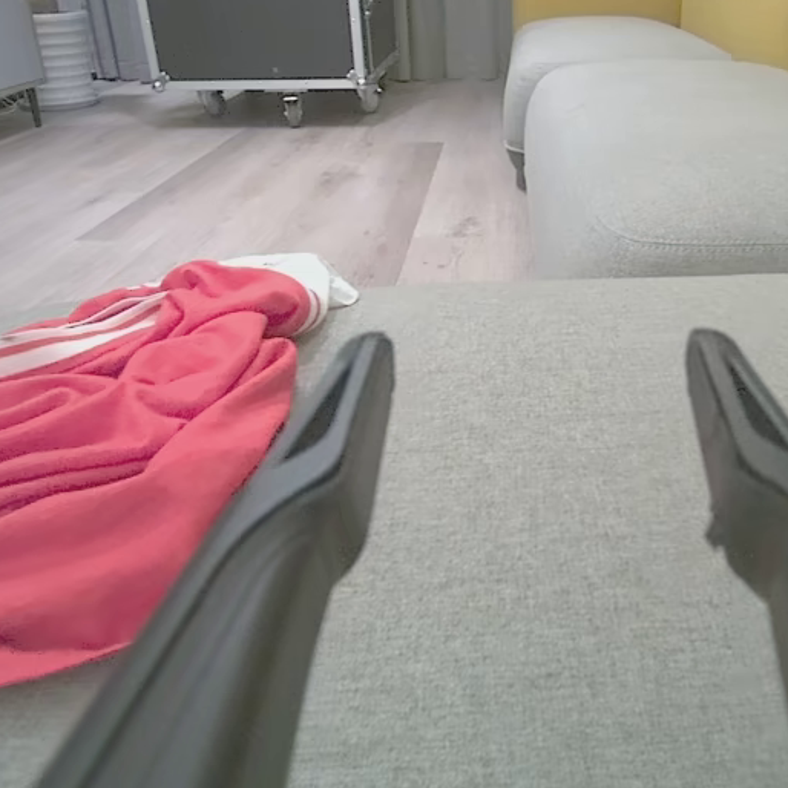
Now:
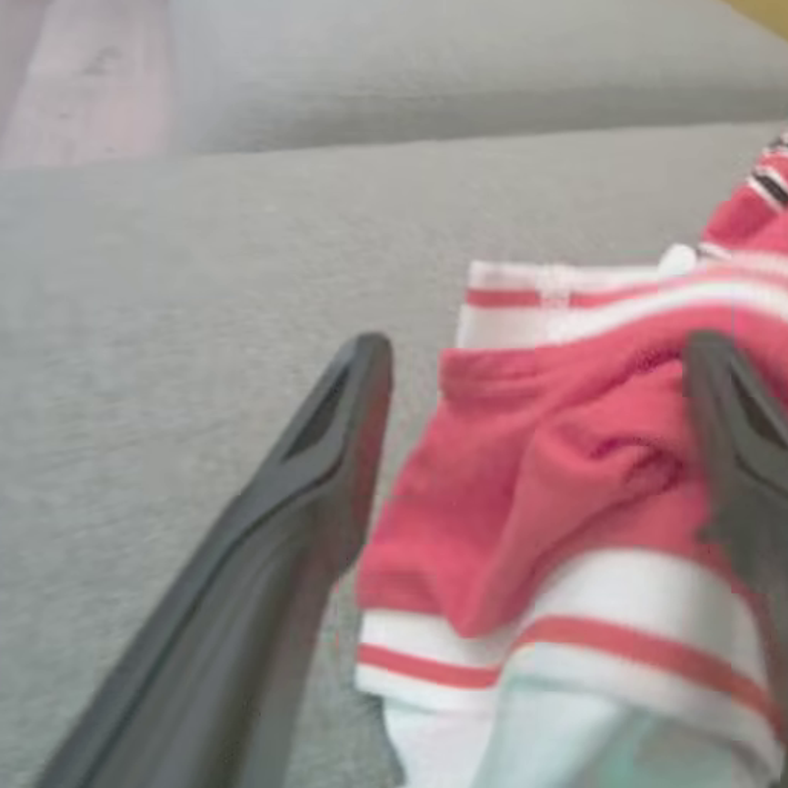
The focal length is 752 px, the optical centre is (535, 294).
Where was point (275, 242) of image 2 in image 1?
[665, 322]
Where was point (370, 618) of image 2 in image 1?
hidden
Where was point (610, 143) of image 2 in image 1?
out of view
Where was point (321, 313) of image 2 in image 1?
hidden
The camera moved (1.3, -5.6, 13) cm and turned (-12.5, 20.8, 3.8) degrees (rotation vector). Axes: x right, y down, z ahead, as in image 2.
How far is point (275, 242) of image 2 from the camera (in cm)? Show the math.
Match in image 1: (665, 322)
Lens distortion: small
Without the rotation = (665, 322) rotated by (12.5, -20.8, -3.8) degrees = (384, 155)
Parallax in x = 384 - 275 = 109 px
Pixels from centre = 384 - 535 = -151 px
Depth = (focal length * move right - pixels from centre * move ahead) / parallax = (752 * 1.3 - (-151) * 13) / 109 = (977.6 - (-1963)) / 109 = 2940.6 / 109 = 27.0 cm
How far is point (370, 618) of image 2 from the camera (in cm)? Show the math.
Match in image 1: hidden, so can't triangulate
Estimated depth ~ 15.0 cm
